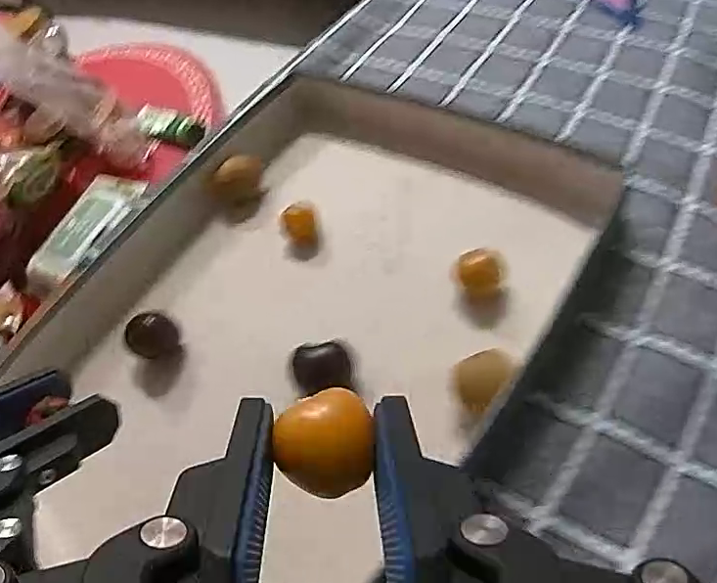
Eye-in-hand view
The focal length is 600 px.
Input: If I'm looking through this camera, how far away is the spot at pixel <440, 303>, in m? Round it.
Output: I'd say 0.26 metres.
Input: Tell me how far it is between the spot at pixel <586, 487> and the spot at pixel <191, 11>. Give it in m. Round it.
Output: My estimate is 1.92 metres.
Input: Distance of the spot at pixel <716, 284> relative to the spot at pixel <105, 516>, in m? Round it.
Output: 0.29 metres
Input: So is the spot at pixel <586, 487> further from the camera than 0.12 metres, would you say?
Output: Yes
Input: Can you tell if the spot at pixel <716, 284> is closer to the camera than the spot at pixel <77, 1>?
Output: Yes
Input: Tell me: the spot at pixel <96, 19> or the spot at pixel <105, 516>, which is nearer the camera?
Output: The spot at pixel <105, 516> is closer to the camera.
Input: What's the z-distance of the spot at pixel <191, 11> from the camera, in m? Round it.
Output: Roughly 1.74 metres.
